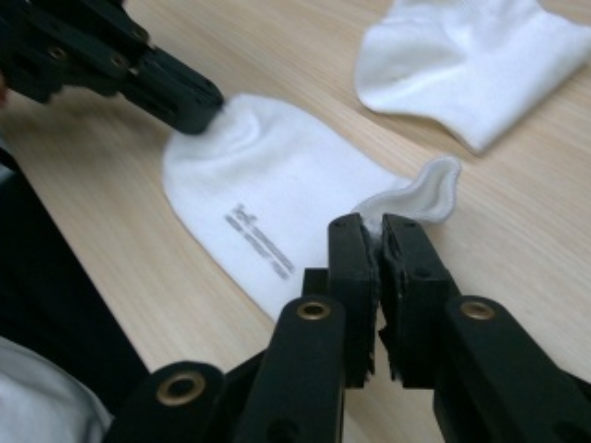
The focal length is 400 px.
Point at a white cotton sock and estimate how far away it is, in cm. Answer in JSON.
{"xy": [464, 59], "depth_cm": 20.1}
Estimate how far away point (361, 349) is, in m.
0.078
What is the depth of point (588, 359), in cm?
13.8
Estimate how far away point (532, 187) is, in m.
0.174
